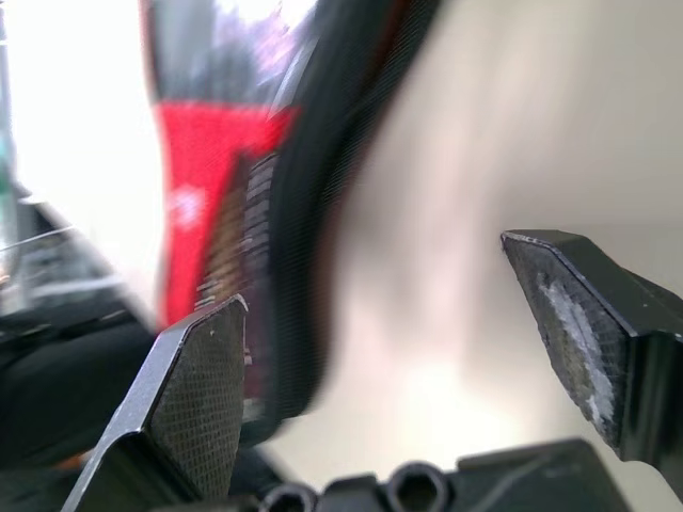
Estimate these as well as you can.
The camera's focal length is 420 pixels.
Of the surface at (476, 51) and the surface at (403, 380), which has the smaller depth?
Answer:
The nearer one is the surface at (476, 51).
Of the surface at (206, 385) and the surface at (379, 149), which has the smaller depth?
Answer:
The nearer one is the surface at (206, 385).
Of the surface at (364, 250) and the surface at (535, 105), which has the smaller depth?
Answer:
The nearer one is the surface at (535, 105).
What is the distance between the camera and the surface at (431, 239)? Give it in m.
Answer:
0.121 meters or so.
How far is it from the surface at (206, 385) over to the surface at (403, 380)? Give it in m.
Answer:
0.072 meters
